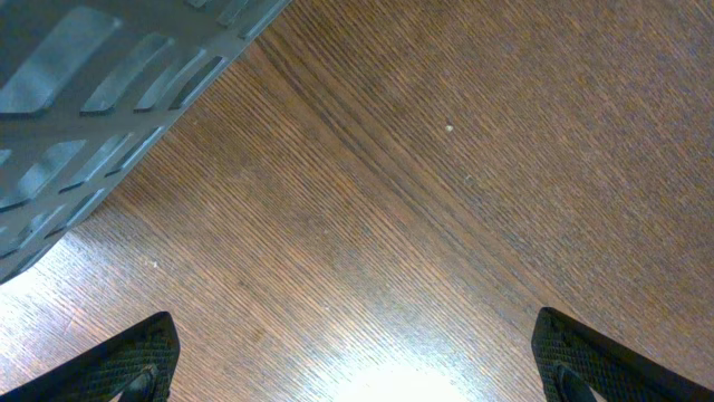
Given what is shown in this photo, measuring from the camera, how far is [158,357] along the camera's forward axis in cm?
8.6

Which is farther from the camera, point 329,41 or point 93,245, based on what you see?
point 93,245

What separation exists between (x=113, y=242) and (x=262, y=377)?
0.11m

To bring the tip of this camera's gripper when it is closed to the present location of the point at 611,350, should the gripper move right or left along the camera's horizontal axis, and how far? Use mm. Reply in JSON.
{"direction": "right", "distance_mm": 50}

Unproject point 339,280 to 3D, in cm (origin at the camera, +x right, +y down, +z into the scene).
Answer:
(-1.0, 4.4, 20.1)

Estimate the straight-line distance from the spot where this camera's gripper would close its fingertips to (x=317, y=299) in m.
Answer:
0.11

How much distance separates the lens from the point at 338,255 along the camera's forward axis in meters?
0.20

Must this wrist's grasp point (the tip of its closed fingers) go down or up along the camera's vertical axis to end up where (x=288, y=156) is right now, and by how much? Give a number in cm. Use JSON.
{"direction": "up", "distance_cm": 5.7}

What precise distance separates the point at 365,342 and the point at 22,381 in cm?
20.8

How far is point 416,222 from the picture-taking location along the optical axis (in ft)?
0.64

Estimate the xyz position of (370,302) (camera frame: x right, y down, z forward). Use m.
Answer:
(0.007, 0.056, 0.203)

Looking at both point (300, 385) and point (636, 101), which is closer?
point (636, 101)

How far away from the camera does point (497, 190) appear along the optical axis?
0.19 m

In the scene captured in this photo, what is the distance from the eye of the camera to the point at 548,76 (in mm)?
179

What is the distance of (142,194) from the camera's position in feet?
0.64

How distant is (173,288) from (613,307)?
0.25 m

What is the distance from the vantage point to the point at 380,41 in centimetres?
17.7

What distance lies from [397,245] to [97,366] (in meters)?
0.15

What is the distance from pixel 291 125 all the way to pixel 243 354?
13.5 centimetres

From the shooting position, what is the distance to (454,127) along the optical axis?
18.5cm

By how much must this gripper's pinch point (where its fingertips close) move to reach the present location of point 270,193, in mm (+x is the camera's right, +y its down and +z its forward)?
(-45, -38, 97)

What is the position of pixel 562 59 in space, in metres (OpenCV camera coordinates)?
(0.101, -0.070, 0.178)

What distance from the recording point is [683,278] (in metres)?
0.20

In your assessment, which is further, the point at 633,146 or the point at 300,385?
the point at 300,385

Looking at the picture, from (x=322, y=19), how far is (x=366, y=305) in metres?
0.15
